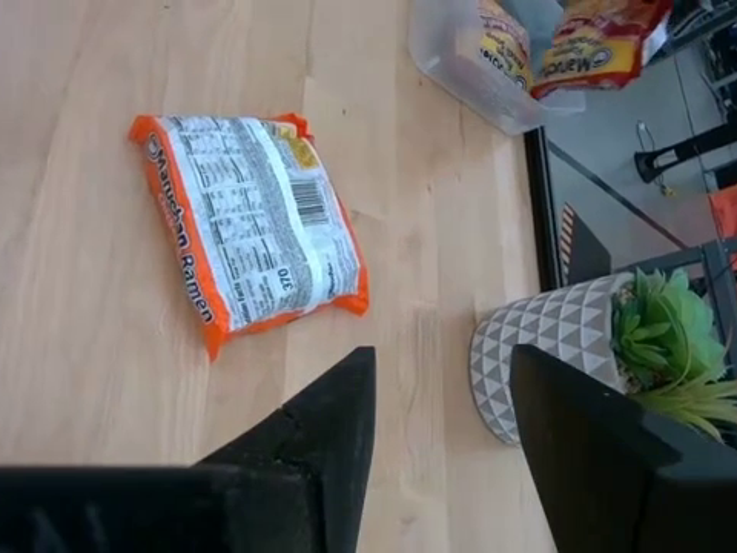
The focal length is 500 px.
What's the straight distance from the surface at (624,105) over to the surface at (519,137)?
=> 358.5 cm
From this vantage point, how far off is the surface at (579,252)?
=> 249.0 cm
Which is the more distant of the surface at (353,364) and the surface at (624,105)?
=> the surface at (624,105)
Identify whichever of the surface at (519,137) and the surface at (142,131) lies farther from the camera.
=> the surface at (519,137)
How far is the surface at (246,65) from me, looking through this camera?
=> 34.2 cm
What's the camera depth reading for the surface at (346,86)?
=> 40.3 cm
